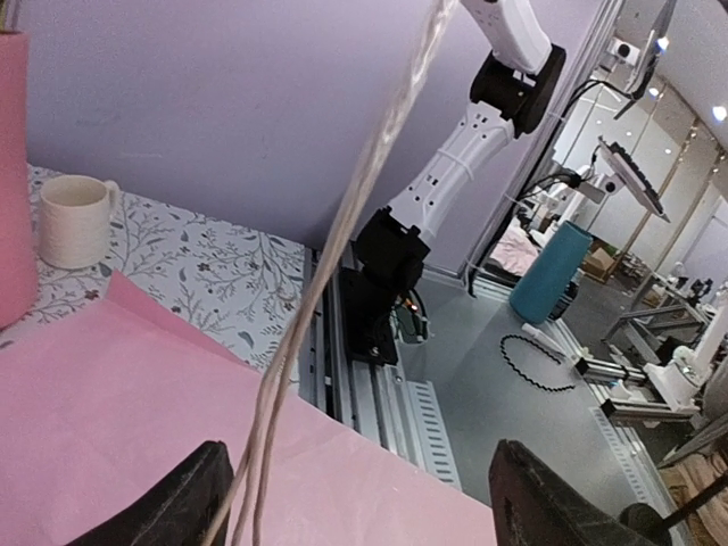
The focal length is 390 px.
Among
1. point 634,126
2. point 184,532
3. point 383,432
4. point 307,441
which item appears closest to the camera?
point 184,532

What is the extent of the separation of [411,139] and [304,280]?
0.307 m

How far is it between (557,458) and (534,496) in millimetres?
485

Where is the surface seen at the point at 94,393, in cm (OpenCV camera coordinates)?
(-23.7, 11.2, 27.9)

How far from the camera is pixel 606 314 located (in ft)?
11.627

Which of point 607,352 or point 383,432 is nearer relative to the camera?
point 383,432

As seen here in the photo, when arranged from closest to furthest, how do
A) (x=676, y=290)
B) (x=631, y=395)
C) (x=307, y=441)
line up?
(x=307, y=441) → (x=631, y=395) → (x=676, y=290)

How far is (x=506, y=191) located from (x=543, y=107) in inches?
10.76

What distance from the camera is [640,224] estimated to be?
3.914m

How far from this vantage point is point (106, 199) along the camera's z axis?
15.16 inches

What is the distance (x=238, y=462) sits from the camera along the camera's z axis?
0.963 ft

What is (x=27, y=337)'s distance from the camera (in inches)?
11.06

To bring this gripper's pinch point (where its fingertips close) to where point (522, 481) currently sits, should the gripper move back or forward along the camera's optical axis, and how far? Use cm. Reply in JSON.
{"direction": "back", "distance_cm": 2.1}

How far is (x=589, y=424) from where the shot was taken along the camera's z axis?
0.525 m

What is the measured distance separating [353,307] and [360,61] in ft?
1.268

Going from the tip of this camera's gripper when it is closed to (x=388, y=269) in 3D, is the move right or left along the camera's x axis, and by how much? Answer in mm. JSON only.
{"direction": "right", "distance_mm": 33}

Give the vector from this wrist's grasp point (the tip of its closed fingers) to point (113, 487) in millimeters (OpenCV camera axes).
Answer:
(-189, 116, 128)

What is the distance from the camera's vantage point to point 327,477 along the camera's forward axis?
31.3cm

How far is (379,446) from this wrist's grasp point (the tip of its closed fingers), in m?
0.296

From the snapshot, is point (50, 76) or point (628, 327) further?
point (628, 327)

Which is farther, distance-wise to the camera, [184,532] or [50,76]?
[50,76]

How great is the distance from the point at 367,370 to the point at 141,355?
260mm

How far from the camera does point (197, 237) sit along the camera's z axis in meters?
0.548

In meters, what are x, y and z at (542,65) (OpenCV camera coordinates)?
(0.222, -0.247, 0.394)

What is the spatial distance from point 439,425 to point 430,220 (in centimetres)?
24.4

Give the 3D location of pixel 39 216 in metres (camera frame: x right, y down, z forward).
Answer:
(-0.376, -0.060, 0.344)

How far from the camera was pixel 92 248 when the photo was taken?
1.278 feet
